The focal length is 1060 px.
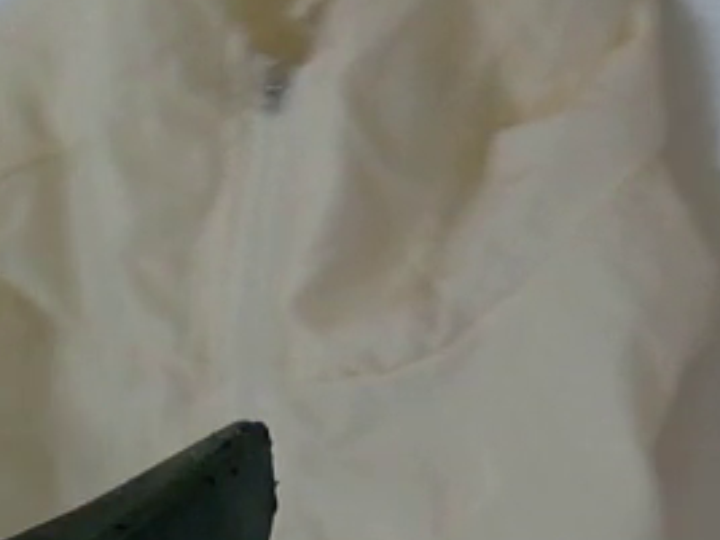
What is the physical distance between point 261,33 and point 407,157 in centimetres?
5.2

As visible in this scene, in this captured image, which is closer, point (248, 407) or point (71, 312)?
point (248, 407)

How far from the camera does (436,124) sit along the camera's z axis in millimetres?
270

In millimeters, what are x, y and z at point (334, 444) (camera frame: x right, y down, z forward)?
(-6, 47, 285)

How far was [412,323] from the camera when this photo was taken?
0.891 feet

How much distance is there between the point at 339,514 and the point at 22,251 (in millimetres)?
161

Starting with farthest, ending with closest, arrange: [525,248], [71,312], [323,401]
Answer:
[71,312] → [323,401] → [525,248]

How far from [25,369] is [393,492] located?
175mm

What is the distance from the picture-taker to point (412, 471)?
0.267 meters

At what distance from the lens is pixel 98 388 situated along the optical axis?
365 millimetres

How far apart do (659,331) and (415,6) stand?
0.097 meters

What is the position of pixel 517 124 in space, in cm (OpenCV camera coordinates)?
(4.0, -3.7, 26.7)

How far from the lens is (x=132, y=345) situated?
331 mm

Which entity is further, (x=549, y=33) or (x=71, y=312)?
(x=71, y=312)

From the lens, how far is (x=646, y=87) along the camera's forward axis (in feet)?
0.816

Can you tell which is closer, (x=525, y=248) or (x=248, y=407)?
(x=525, y=248)

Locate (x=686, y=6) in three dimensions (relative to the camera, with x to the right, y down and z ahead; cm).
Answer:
(8.5, -6.9, 26.7)

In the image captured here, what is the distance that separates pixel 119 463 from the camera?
0.357m

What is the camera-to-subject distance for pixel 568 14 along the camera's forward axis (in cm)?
25.5

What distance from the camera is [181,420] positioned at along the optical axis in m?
0.325

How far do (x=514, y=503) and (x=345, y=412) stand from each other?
5.7cm

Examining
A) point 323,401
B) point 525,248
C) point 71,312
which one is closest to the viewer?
point 525,248

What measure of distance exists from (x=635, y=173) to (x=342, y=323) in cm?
8.8
